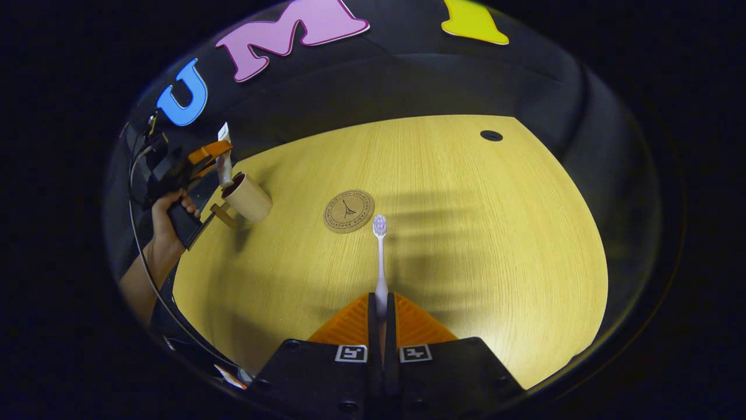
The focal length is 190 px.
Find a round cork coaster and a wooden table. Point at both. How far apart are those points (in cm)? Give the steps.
Round cork coaster: pixel (348, 210), depth ≈ 31.5 cm
Wooden table: pixel (465, 233), depth ≈ 23.3 cm
Gap in the image plane ≈ 17.3 cm
Depth gap = 31.5 − 23.3 = 8.2 cm
Distance = √(gap in the image plane² + depth gap²) = √(17.3² + 8.2²) = 19.1 cm
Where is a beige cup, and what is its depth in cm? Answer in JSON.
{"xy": [246, 196], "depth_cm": 31.3}
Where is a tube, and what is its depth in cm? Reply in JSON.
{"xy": [223, 168], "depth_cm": 26.9}
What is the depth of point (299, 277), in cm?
25.9
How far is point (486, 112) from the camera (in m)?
0.378
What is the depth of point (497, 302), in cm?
16.4
